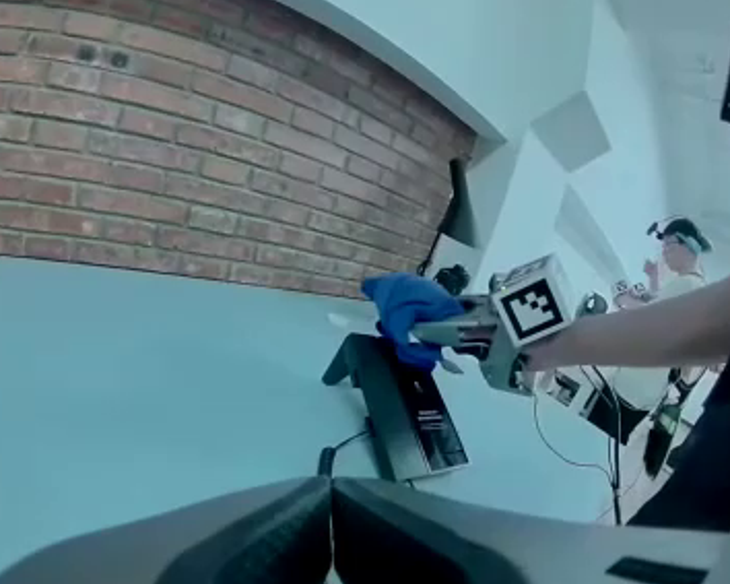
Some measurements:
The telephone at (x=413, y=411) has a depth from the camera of 14.2 inches.
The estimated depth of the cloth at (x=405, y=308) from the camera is 14.8 inches.
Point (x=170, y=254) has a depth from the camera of 25.0 inches.
